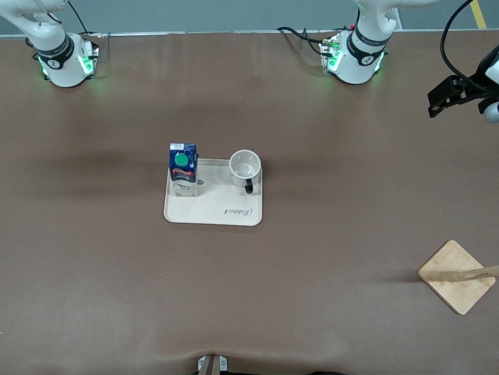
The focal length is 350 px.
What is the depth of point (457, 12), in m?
2.41
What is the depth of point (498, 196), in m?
1.11
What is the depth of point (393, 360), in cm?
95.2
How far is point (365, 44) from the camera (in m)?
1.11
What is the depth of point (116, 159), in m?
1.18
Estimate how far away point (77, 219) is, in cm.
111.2
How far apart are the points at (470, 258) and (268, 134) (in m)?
0.70
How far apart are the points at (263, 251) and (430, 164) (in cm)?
63.3
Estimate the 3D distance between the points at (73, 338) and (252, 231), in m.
0.60
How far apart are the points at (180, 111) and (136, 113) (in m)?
0.16
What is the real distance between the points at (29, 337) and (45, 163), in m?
0.54
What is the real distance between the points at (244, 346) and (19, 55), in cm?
130.9
